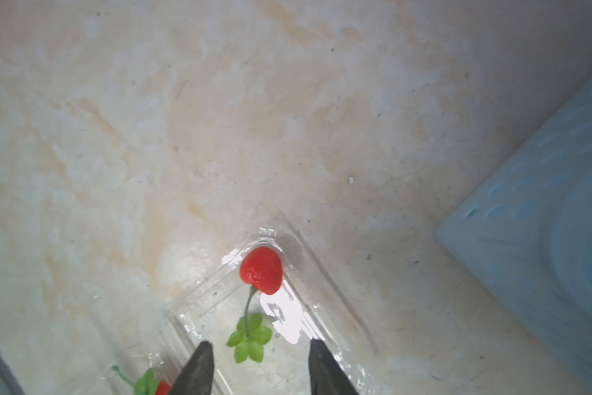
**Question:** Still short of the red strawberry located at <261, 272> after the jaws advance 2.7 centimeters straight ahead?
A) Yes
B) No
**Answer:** A

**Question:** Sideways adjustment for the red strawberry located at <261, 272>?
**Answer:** left 0.2 centimeters

